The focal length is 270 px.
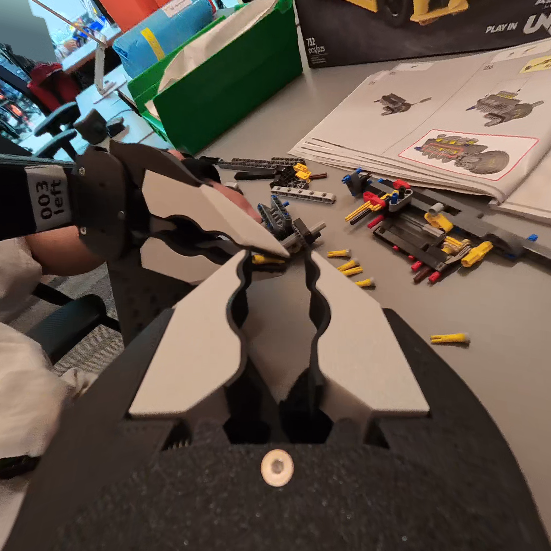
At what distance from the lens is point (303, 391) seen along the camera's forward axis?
195 millimetres

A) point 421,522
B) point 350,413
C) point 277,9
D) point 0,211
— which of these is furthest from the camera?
point 277,9

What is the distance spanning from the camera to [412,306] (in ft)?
0.654

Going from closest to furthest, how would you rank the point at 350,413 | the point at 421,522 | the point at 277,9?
the point at 421,522 → the point at 350,413 → the point at 277,9

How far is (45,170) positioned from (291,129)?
0.336 metres

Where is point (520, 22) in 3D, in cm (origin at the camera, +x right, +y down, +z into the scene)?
(27.4, -28.2, 30.2)

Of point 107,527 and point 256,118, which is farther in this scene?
point 256,118

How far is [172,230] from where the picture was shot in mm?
192

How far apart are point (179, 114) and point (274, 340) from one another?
0.407m

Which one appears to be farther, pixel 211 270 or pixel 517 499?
pixel 211 270

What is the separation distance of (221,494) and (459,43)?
0.514 metres

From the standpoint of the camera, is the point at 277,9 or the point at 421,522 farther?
the point at 277,9

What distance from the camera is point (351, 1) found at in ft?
1.285

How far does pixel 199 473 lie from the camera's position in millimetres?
48

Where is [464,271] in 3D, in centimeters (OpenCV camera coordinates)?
(14.2, -0.2, 19.9)

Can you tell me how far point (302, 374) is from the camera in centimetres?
20.3

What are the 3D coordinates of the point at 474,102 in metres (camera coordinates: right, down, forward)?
(0.207, -0.178, 0.280)

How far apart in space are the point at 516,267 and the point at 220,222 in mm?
205

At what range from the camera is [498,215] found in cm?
21.4

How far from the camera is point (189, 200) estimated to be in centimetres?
16.0

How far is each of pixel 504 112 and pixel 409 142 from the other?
0.081 m

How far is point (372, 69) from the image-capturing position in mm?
423

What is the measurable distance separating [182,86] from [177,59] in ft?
0.128
